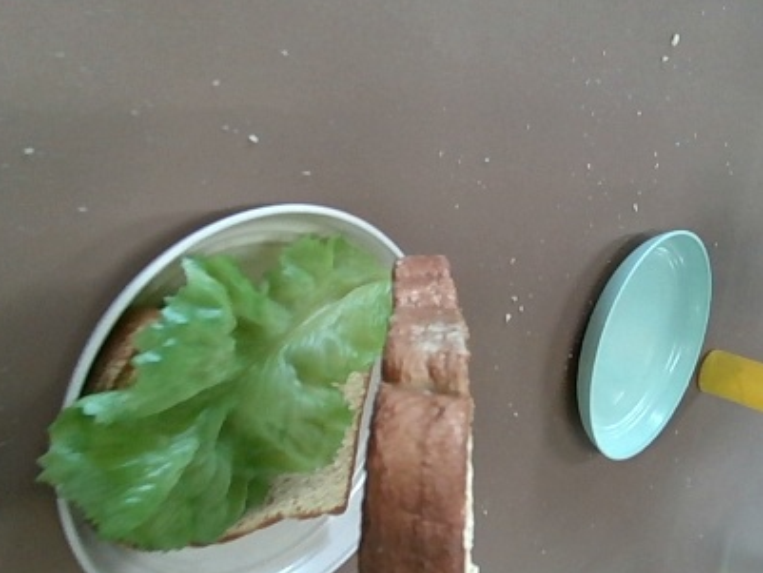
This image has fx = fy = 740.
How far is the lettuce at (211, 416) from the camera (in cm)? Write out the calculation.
Real size ≈ 16.2 cm
Edge pixels: (113, 539), (351, 245)
Size in pixels = sqrt((351 - 113)^2 + (539 - 245)^2) = 378 px
Depth = focal length * real size / size in pixels = 740 * 16.2 / 378 = 31.7 cm
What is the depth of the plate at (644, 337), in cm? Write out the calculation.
Real size ≈ 19.8 cm
Edge pixels: (605, 456), (680, 230)
Size in pixels = sqrt((680 - 605)^2 + (456 - 230)^2) = 238 px
Depth = focal length * real size / size in pixels = 740 * 19.8 / 238 = 61.6 cm
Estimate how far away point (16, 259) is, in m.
0.26
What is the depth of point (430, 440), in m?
0.13
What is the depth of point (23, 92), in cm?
24.2
